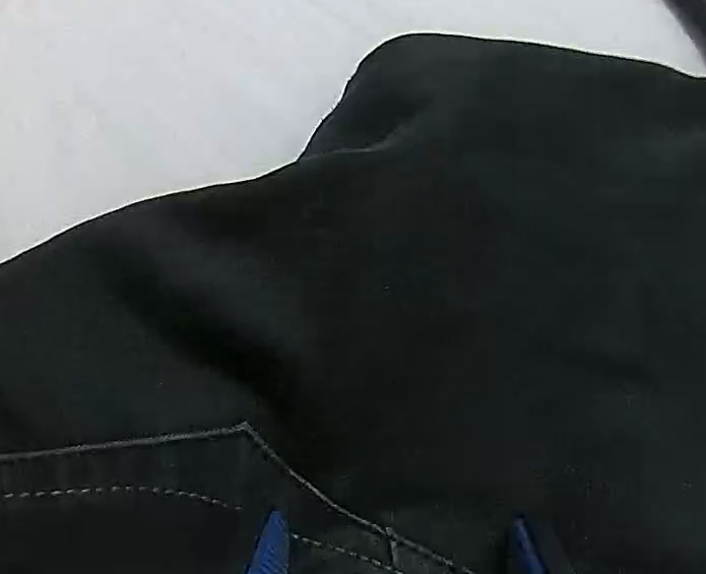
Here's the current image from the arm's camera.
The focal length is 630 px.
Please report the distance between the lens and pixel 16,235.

~0.208 m.

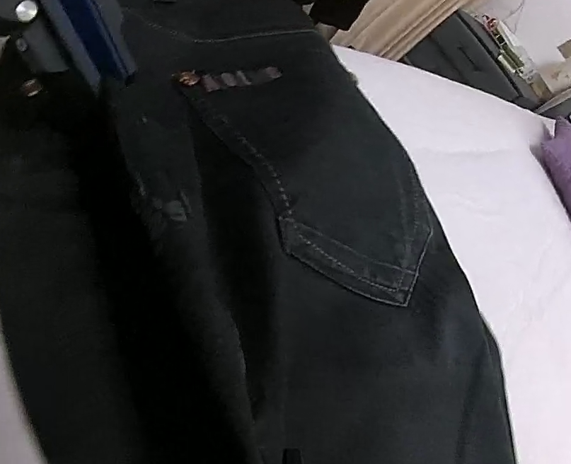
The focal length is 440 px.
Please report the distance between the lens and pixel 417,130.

~0.378 m.

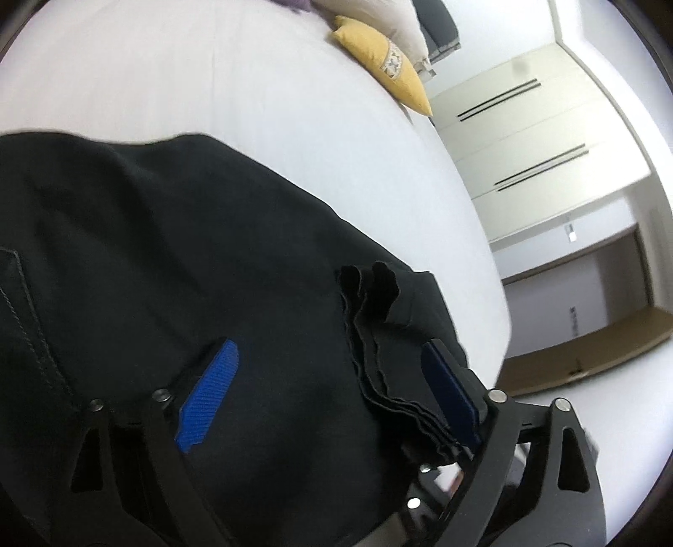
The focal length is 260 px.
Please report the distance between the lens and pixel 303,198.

~0.201 m.

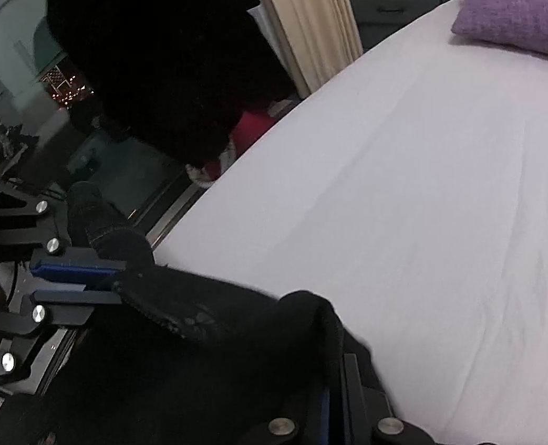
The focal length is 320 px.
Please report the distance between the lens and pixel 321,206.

~0.285 m.

